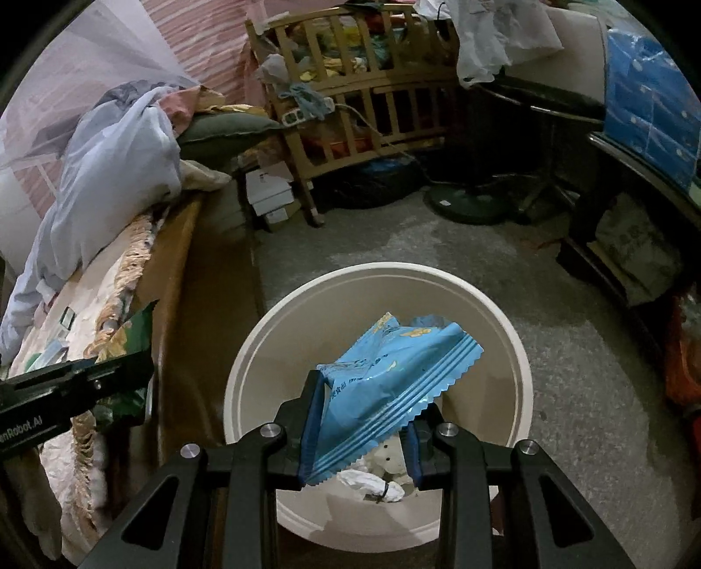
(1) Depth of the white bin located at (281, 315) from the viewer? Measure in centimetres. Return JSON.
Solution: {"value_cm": 27.8}
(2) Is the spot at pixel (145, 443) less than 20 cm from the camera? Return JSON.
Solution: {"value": true}
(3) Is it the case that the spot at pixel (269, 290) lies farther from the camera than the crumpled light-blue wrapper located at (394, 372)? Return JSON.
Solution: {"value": true}
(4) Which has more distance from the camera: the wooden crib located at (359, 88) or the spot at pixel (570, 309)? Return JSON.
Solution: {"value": "wooden crib located at (359, 88)"}
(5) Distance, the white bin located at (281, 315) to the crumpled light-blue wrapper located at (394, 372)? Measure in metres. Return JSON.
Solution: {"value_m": 0.215}
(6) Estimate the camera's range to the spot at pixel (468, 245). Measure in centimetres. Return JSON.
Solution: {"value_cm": 79.3}
